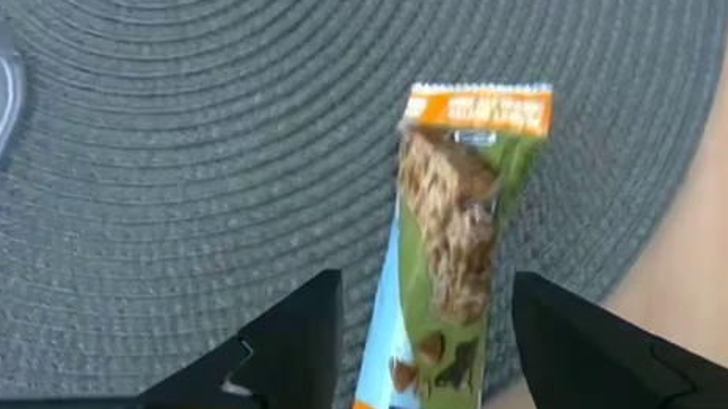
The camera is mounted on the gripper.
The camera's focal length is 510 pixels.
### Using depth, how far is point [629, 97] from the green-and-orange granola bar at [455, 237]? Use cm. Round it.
8

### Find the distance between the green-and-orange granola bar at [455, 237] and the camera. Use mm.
121

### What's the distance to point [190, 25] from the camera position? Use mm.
160

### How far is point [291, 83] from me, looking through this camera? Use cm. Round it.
16

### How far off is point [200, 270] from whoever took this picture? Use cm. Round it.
15

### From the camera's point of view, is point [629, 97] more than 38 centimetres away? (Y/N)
N

